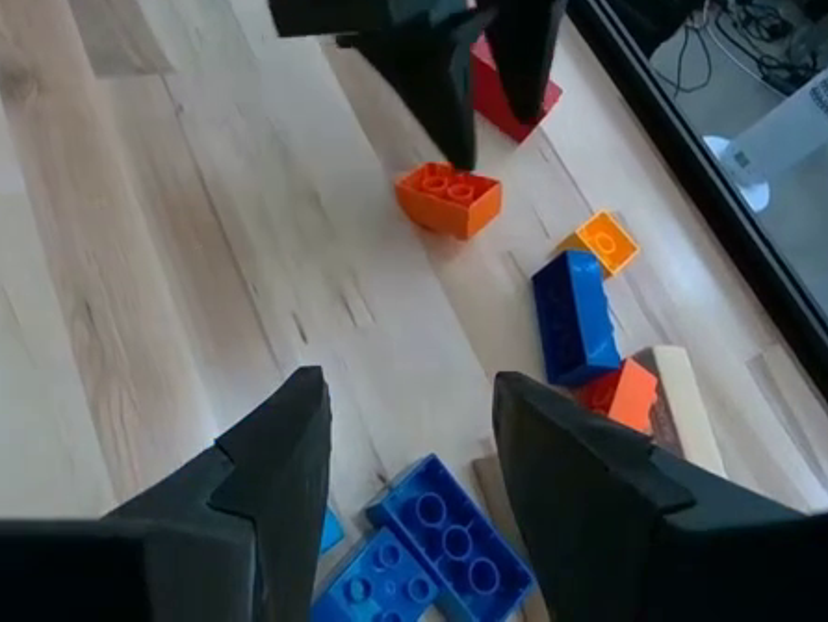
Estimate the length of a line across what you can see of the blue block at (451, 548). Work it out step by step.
True size: about 3.1 cm
Edge pixels: (428, 568), (487, 520)
Apparent size = sqrt((487 - 428)^2 + (568 - 520)^2) = 76 px
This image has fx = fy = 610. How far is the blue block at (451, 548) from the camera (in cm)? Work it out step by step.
Depth = focal length * true size / apparent size = 610 * 3.1 / 76 = 24.9 cm
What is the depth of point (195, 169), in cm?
29.7
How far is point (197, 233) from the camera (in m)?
0.28
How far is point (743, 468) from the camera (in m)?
0.33
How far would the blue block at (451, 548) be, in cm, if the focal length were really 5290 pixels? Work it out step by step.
Depth = focal length * true size / apparent size = 5290 * 3.1 / 76 = 215.8 cm
